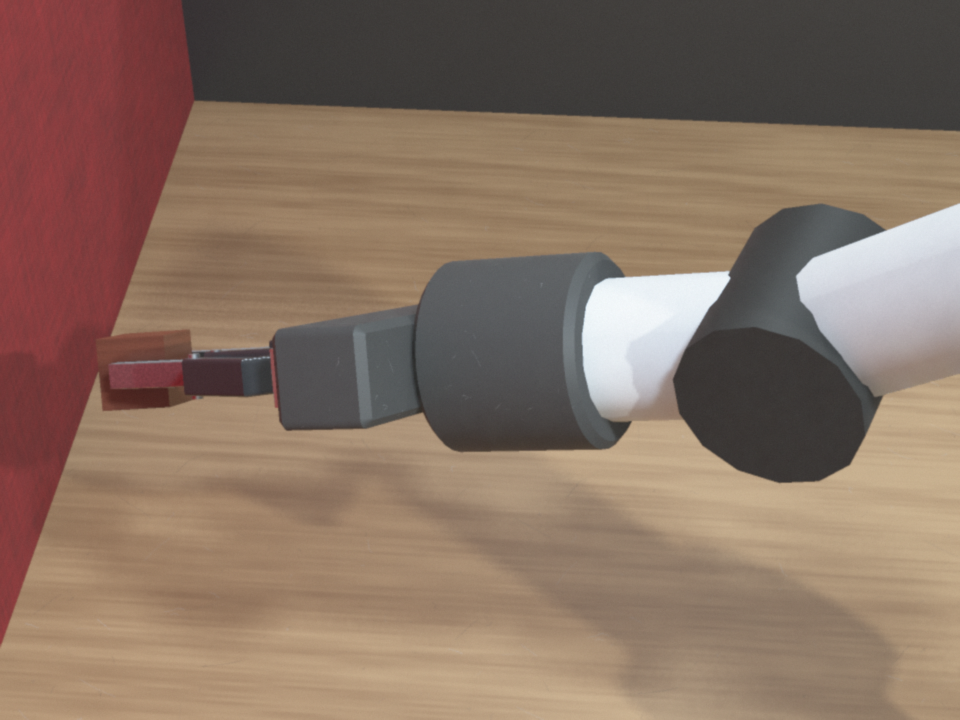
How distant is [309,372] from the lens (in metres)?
0.66

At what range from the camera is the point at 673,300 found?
25.87 inches

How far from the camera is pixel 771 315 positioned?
2.031 ft

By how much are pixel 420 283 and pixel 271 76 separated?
202 millimetres

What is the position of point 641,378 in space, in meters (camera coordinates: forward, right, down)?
(0.659, 0.055, 0.006)

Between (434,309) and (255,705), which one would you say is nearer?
(434,309)

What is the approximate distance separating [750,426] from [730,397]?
0.042 feet

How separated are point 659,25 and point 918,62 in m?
0.15

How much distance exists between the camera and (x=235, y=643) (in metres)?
0.87

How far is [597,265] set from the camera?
0.68 m

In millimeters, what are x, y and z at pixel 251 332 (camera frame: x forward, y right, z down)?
(1036, -123, -15)

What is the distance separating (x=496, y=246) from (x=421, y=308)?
40.6 cm

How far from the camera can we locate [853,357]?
611 mm

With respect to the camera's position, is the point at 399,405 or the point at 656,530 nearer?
the point at 399,405

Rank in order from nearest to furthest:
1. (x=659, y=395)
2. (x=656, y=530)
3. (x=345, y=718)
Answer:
(x=659, y=395), (x=345, y=718), (x=656, y=530)

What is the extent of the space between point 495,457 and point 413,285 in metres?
0.14

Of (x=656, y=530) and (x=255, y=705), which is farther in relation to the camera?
(x=656, y=530)

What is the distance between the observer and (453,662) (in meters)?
0.86

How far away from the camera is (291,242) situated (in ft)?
3.59

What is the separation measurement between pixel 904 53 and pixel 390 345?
56.9cm

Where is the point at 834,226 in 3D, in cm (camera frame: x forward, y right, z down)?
(65.4, 12.0, -4.5)

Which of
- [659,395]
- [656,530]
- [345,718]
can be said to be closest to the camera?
[659,395]

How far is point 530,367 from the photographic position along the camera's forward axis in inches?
26.14
